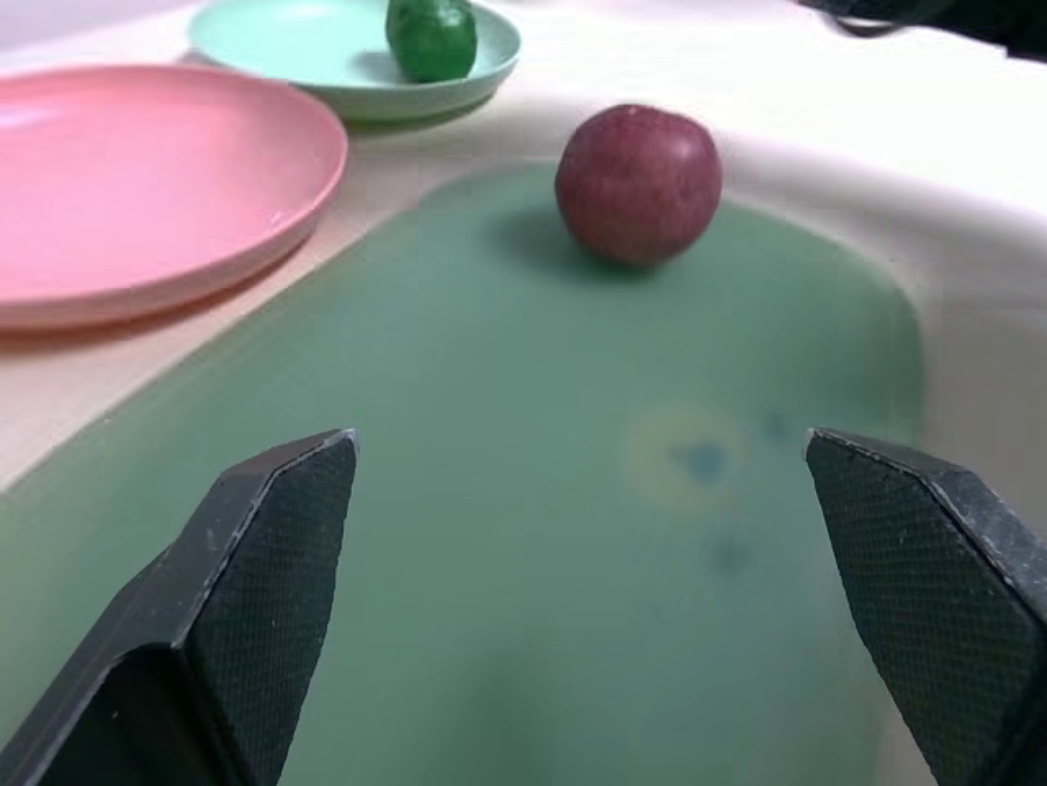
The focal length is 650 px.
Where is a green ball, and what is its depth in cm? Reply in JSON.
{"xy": [432, 36], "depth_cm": 36.3}
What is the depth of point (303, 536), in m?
0.08
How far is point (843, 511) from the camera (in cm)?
9.1
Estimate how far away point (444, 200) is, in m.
0.29
